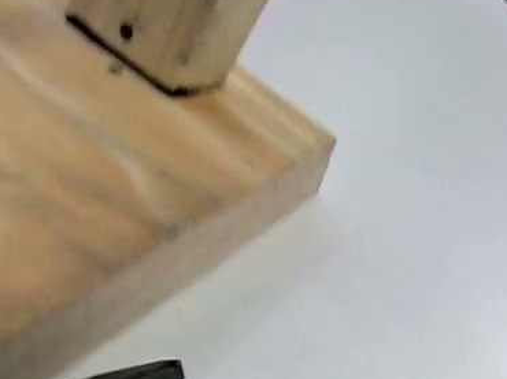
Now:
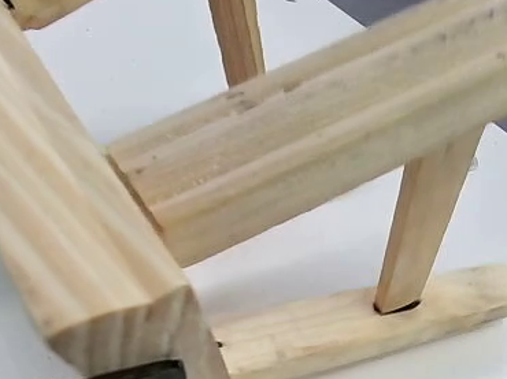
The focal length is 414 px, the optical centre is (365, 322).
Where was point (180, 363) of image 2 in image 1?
on the gripper
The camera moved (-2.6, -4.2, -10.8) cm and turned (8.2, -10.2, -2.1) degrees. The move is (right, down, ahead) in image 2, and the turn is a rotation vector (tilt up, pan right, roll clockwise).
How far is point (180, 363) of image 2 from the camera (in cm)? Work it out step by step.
Same point in image 1: it moves with the camera, so can't triangulate
Depth by eye ≈ 9.8 cm
